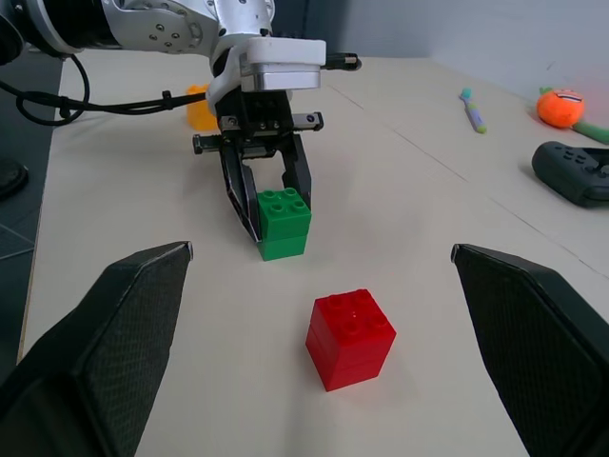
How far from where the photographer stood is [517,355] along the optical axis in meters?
0.072

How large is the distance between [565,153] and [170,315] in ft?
1.584

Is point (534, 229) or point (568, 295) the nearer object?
point (568, 295)

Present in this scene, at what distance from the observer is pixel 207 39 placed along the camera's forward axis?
0.928 feet

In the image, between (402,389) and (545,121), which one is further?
(545,121)

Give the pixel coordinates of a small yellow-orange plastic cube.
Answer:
[198, 107]

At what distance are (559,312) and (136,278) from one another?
0.075 metres

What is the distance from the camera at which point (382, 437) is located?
0.180 meters

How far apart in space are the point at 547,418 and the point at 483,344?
2.2 centimetres

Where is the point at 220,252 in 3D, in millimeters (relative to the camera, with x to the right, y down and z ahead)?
(-56, 18, 270)

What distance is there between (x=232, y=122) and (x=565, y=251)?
0.996 feet

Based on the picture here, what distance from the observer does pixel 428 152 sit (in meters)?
0.458

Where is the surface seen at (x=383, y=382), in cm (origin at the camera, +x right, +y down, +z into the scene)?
(4.7, 8.4, 20.3)

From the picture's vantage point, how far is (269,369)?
0.662 feet

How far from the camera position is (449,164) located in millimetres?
437

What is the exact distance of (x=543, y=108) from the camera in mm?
635

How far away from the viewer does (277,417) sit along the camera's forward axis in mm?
182

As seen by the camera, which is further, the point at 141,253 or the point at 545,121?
the point at 545,121
